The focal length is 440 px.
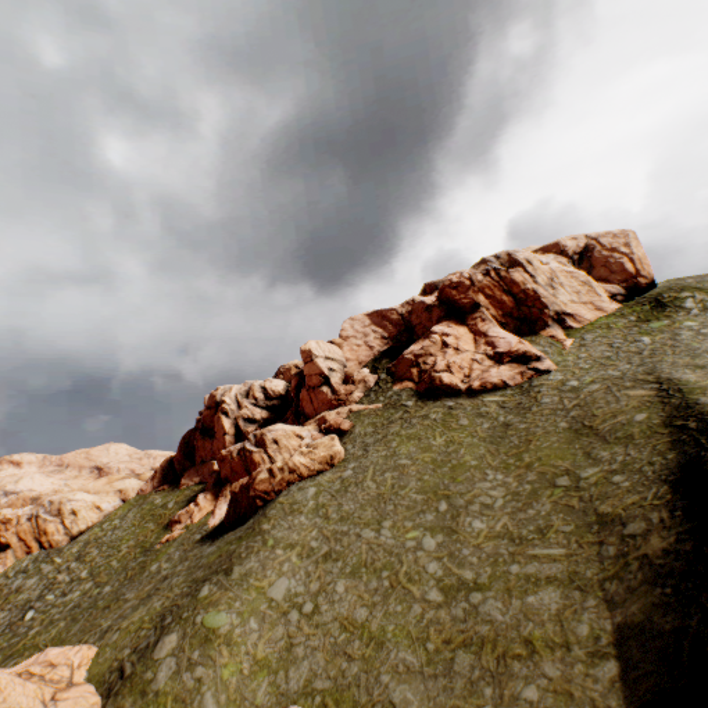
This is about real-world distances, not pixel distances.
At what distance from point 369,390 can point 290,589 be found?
26.8 metres

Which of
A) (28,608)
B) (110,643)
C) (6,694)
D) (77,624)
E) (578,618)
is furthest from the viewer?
(28,608)

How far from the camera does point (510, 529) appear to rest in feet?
79.6

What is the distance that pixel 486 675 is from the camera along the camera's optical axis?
1670 centimetres

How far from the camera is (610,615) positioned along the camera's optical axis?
1703cm

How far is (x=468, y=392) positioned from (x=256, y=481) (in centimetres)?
2085

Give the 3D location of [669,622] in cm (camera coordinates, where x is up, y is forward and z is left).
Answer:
(-872, 1460, -1013)

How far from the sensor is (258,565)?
26272 mm

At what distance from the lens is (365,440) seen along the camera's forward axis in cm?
3876

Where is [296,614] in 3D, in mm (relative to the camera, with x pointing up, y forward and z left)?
(-13748, 22590, 3067)

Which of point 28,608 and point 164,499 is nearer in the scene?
point 28,608

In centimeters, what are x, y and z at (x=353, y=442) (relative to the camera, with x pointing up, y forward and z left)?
(-804, 3950, 16)

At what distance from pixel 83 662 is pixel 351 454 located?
22374 millimetres

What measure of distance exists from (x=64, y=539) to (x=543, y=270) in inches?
2567

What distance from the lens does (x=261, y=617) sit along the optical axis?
74.2 feet

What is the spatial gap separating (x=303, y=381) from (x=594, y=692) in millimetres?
43125

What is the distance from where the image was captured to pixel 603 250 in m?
56.0

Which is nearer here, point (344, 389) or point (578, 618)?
point (578, 618)

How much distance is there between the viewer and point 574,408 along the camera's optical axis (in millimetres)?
33853

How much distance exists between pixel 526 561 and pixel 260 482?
806 inches

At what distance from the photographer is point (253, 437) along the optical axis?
45.7m

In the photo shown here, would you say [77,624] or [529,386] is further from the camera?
[529,386]

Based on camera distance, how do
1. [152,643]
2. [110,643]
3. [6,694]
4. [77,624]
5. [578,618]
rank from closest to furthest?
1. [578,618]
2. [6,694]
3. [152,643]
4. [110,643]
5. [77,624]
